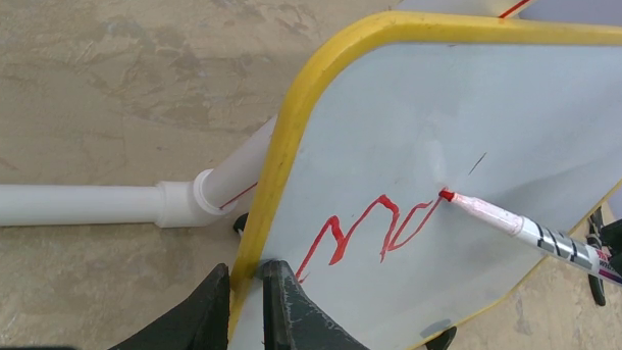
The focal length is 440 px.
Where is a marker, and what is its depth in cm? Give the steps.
Pixel: (520, 228)
Edge pixels: (441, 191), (616, 271)
Size in the image = √((616 − 441)² + (271 − 191)²) = 192 px
True size ≈ 7.4 cm
Distance from the camera = focal length × true size / size in the image = 440 × 7.4 / 192 = 17.0 cm
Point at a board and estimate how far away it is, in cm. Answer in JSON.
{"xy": [512, 111], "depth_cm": 16.1}
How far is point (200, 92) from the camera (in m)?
0.380
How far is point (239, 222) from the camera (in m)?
0.355
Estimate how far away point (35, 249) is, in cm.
27.7
